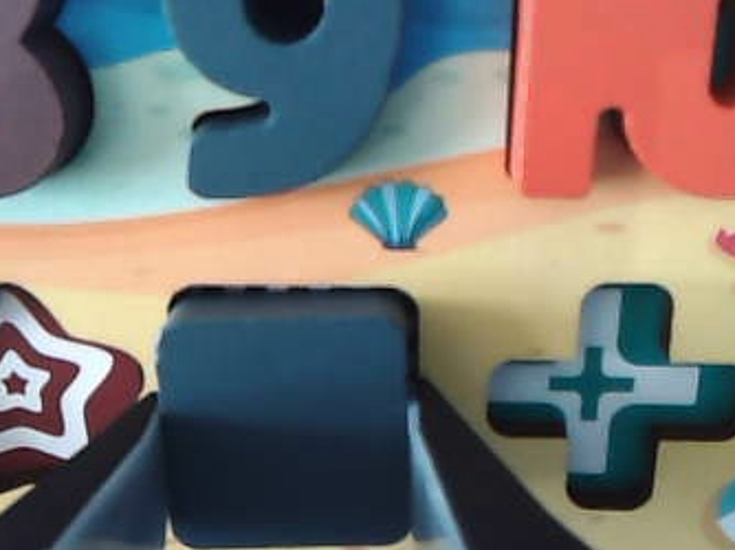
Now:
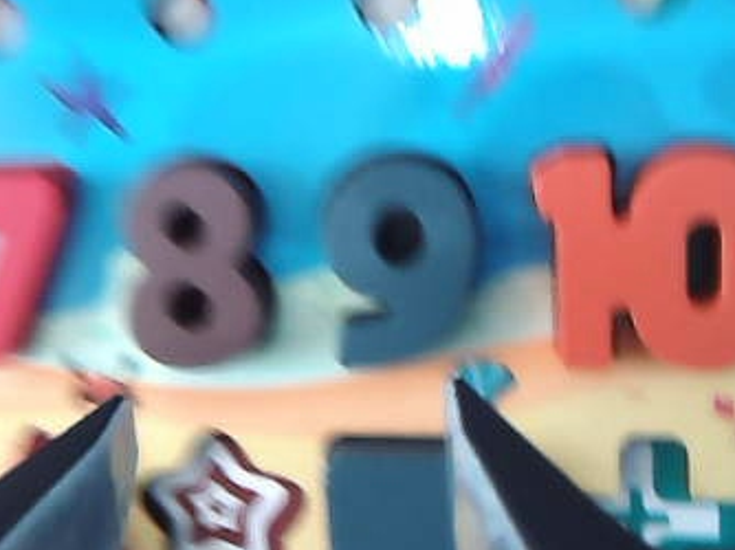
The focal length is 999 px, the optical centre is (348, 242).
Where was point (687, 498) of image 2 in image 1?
[663, 361]
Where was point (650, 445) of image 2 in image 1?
[620, 294]
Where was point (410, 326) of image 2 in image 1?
[300, 138]
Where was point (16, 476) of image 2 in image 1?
on the gripper
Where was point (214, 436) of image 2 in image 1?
[3, 291]
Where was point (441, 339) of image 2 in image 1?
[346, 157]
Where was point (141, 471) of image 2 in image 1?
out of view
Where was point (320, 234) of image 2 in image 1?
out of view
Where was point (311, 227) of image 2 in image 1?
out of view
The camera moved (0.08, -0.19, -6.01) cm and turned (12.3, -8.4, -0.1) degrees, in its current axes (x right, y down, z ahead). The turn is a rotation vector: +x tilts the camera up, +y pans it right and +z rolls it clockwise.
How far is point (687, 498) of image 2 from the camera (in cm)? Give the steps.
Match in image 1: (663, 361)
Lens distortion: small
With the camera's turn undone = (663, 361) rotated by (-12.3, 8.4, 0.1) degrees = (855, 604)
Disparity in x = 855 − 687 = 168 px
Pixels from centre = 855 − 348 = 507 px
Depth = (focal length × move right − pixels from centre × move ahead) / disparity = (999 × 0.08 − 507 × (-6.01)) / 168 = (79.92 − (-3047.07)) / 168 = 3126.99 / 168 = 18.6 cm
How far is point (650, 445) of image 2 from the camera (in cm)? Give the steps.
Match in image 1: (620, 294)
Lens distortion: small
With the camera's turn undone = (620, 294) rotated by (-12.3, 8.4, 0.1) degrees = (799, 525)
Disparity in x = 799 − 650 = 149 px
Pixels from centre = 799 − 348 = 451 px
Depth = (focal length × move right − pixels from centre × move ahead) / disparity = (999 × 0.08 − 451 × (-6.01)) / 149 = (79.92 − (-2710.51)) / 149 = 2790.43 / 149 = 18.7 cm
